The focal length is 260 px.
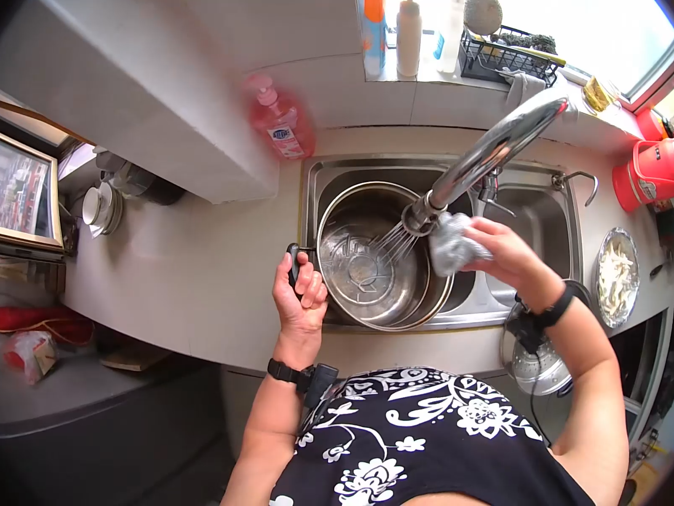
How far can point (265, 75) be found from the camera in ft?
1.165

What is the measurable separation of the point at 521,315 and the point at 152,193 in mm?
812

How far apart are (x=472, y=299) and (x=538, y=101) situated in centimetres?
46.0

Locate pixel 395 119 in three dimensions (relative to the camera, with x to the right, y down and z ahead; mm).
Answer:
(137, -311, 541)

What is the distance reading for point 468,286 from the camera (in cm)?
55.6

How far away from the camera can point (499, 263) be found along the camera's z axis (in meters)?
0.309

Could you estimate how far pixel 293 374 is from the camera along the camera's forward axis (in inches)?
13.45

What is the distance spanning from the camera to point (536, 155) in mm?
512

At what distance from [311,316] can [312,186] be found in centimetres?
33.0

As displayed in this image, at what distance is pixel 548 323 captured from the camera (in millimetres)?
258

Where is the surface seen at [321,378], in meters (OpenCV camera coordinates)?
(-0.022, 0.175, 0.333)

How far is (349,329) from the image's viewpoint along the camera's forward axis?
0.666 metres

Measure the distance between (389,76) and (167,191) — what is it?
579mm

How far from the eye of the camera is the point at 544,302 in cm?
25.9

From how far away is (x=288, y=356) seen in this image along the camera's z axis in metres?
0.351

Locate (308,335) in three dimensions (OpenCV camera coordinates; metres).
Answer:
(-0.041, 0.121, 0.366)
